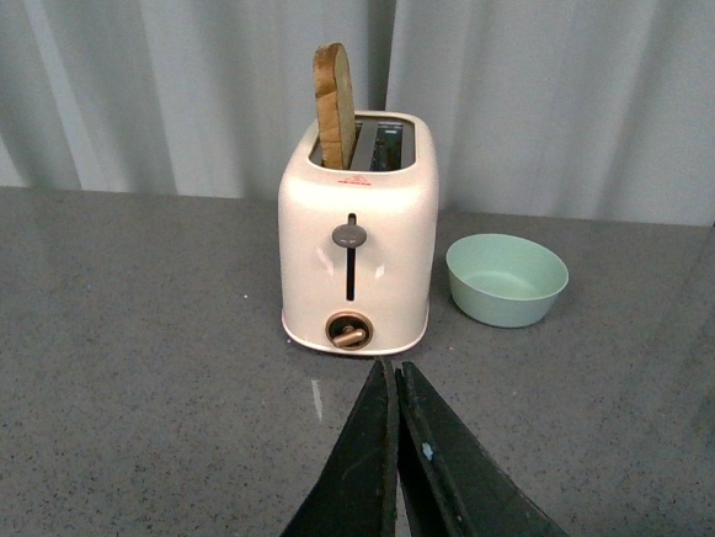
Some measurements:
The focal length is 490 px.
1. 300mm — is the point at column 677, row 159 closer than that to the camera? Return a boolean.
False
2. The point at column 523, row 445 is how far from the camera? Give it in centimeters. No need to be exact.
37cm from the camera.
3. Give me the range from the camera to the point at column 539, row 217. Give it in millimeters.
I'd estimate 708mm.
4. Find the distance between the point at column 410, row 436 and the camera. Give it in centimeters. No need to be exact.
Roughly 8cm from the viewpoint.
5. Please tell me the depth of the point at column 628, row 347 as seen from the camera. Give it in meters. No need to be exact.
0.46m.
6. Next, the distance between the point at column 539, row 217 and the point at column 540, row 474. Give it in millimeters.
I'd say 444mm.
